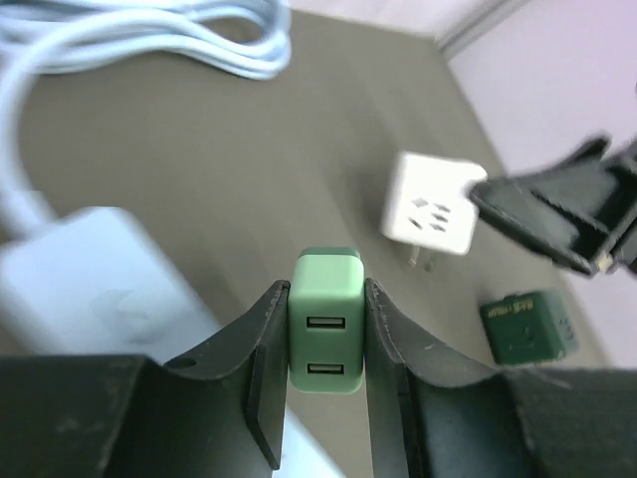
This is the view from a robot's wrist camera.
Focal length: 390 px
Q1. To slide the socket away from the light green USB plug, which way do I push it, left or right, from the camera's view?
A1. right

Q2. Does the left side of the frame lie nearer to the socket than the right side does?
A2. no

